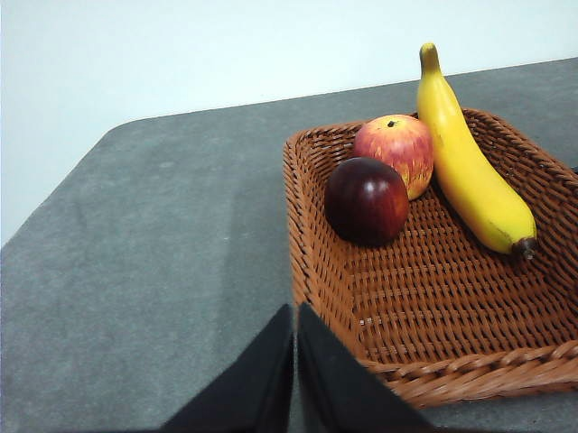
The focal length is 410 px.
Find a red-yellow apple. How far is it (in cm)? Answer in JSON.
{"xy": [397, 149], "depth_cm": 32.9}
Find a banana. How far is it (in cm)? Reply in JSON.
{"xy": [470, 172], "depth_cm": 31.7}
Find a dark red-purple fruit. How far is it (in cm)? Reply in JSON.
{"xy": [366, 201], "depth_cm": 29.4}
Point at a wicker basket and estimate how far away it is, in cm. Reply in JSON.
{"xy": [334, 299], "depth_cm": 24.3}
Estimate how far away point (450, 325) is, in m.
0.251
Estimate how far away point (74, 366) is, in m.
0.266
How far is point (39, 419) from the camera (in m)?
0.235
